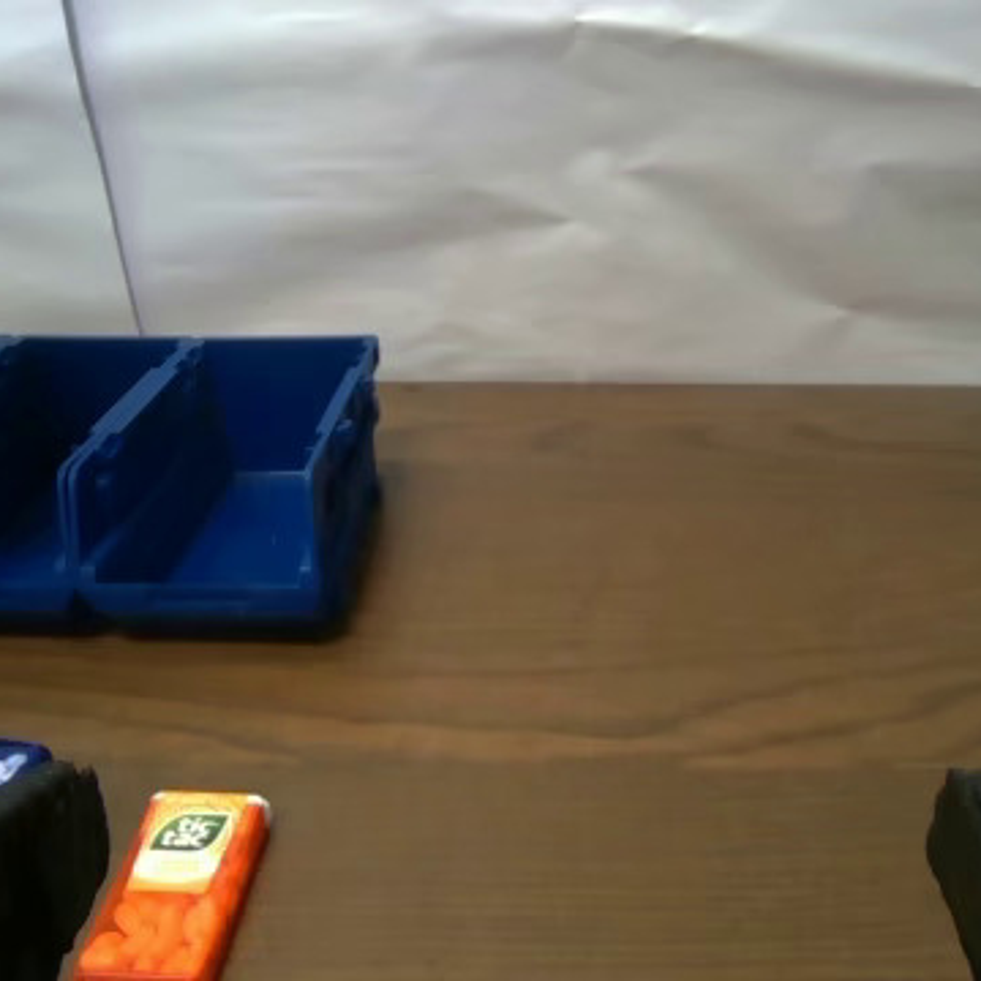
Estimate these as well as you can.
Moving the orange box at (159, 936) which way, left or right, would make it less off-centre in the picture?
right
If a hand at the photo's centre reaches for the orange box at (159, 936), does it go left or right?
left
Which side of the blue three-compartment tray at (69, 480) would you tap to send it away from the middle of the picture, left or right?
right
